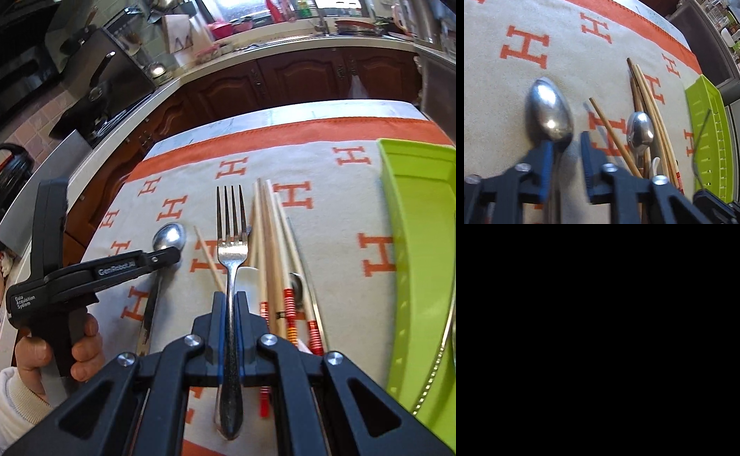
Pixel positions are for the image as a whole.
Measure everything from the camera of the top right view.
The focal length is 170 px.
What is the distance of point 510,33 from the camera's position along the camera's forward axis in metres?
0.132

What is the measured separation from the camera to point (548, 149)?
99 millimetres

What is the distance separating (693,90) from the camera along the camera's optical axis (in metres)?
0.277

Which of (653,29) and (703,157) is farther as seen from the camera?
(653,29)

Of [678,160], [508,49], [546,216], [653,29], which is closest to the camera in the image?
[546,216]

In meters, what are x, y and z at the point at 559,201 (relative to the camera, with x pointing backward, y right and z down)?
(-0.112, -0.029, 0.069)

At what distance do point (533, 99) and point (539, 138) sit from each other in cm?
3.1

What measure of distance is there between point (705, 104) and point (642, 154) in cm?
16.4

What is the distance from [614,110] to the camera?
6.85 inches

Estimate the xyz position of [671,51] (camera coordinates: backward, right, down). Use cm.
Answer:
(-33.0, 15.9, -12.4)

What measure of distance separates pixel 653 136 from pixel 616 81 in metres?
0.074

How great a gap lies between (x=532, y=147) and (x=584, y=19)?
177mm

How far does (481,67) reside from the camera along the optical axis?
0.352ft

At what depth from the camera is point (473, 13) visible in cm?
11.2

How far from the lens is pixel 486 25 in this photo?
11.8 cm

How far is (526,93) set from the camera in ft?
0.413

